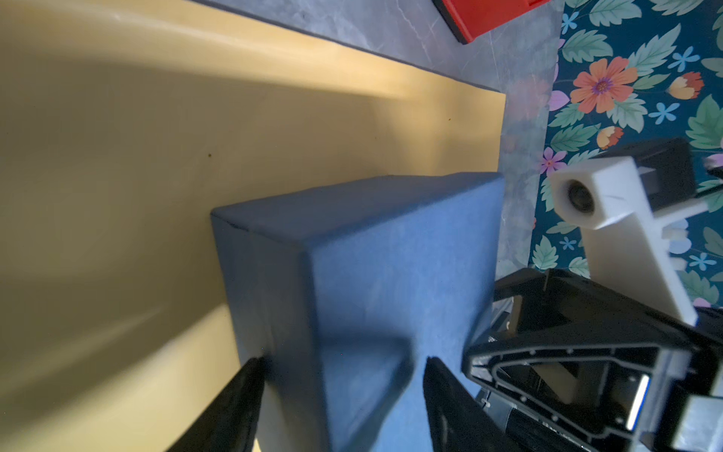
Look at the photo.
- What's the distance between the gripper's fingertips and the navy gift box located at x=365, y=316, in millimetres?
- ~34 millimetres
